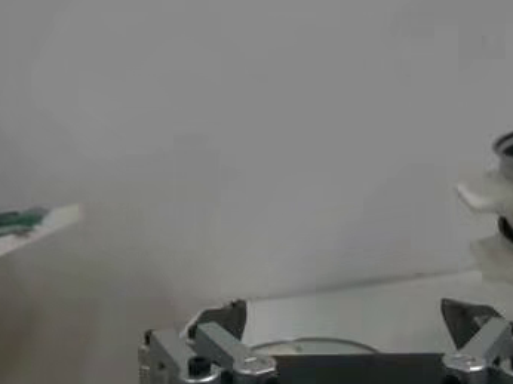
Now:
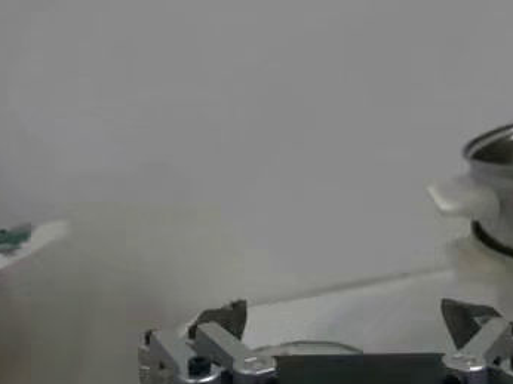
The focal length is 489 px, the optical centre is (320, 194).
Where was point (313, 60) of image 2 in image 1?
[336, 52]
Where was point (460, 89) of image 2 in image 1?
[485, 87]
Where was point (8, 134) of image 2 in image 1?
[24, 116]
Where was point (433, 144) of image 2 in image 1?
[455, 143]
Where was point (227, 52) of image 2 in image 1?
[249, 41]
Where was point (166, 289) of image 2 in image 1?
[177, 280]
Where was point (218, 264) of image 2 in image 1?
[230, 257]
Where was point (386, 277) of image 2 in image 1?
[400, 277]
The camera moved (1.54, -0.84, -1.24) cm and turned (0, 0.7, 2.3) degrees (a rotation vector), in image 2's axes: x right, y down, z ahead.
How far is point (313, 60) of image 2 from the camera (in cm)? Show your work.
Same point in image 1: (336, 52)
Lens distortion: small
With the camera's turn undone = (336, 52) rotated by (0, -0.7, -2.3) degrees = (324, 52)
Parallax in x = 324 - 313 = 11 px
Pixels from centre = 324 - 320 = 4 px
Depth = (focal length * move right - pixels from centre * move ahead) / parallax = (489 * 1.54 - 4 * (-1.24)) / 11 = (753.06 - (-4.96)) / 11 = 758.02 / 11 = 68.9 cm
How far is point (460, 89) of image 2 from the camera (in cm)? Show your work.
Same point in image 1: (485, 87)
Lens distortion: small
With the camera's turn undone = (485, 87) rotated by (0, -0.7, -2.3) degrees = (474, 81)
Parallax in x = 474 - 460 = 14 px
Pixels from centre = 474 - 320 = 154 px
Depth = (focal length * move right - pixels from centre * move ahead) / parallax = (489 * 1.54 - 154 * (-1.24)) / 14 = (753.06 - (-190.96)) / 14 = 944.02 / 14 = 67.4 cm
